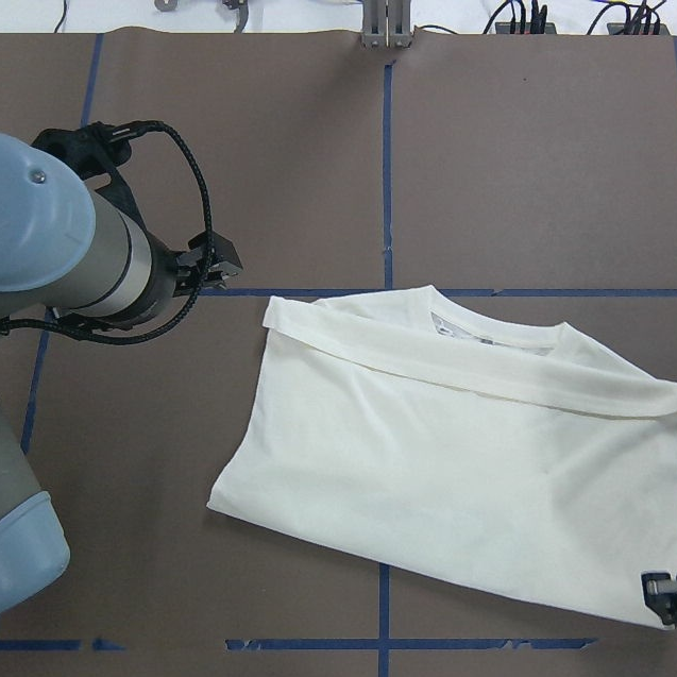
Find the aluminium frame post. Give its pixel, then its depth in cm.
(387, 23), 99.2 cm
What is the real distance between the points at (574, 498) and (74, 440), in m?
0.55
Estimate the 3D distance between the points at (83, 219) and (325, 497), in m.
0.45
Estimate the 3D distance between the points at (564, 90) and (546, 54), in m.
0.06
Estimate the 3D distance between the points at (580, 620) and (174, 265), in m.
0.53
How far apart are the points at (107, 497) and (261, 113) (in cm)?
53.3
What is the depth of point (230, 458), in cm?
81.0
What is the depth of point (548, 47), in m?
1.03
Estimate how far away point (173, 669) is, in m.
0.74
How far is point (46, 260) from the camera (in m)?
0.37
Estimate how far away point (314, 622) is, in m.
0.76
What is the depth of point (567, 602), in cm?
74.9
